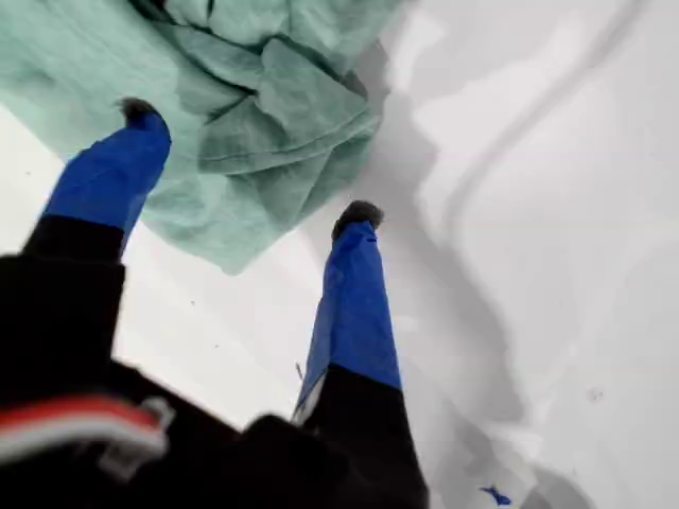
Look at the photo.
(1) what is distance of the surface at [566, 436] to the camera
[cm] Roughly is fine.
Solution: The depth is 20 cm.
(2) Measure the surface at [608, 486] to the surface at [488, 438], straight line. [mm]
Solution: Roughly 47 mm.
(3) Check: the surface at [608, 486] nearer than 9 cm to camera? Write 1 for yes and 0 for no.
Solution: 0
